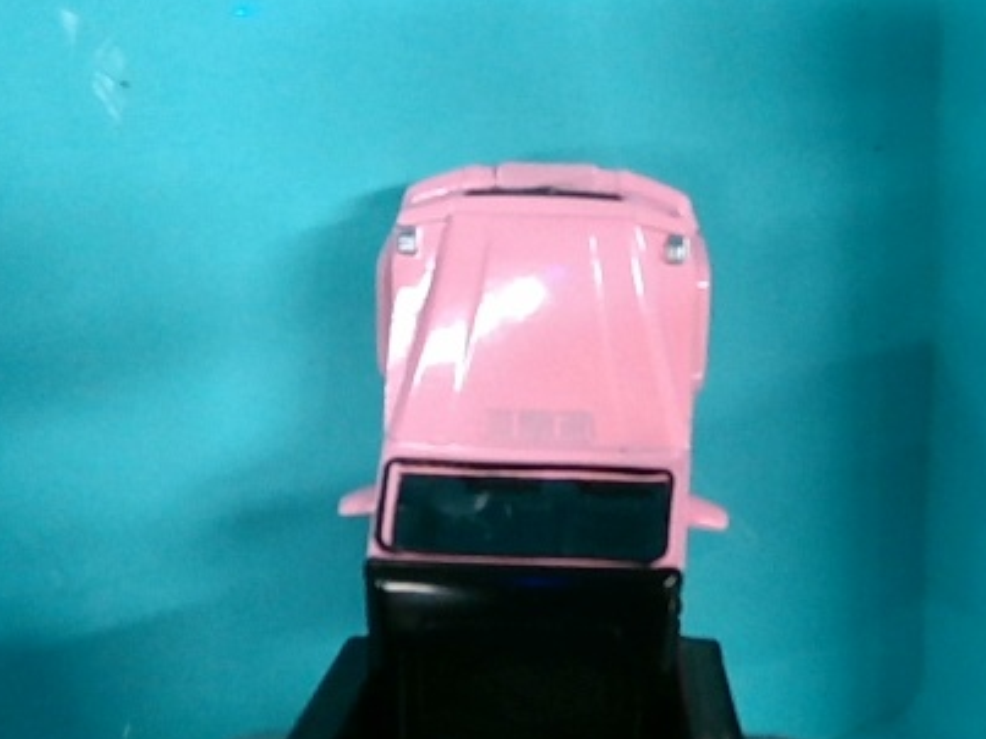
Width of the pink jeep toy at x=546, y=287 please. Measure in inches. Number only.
2.0
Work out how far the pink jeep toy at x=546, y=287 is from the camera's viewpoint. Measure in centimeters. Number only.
14.8
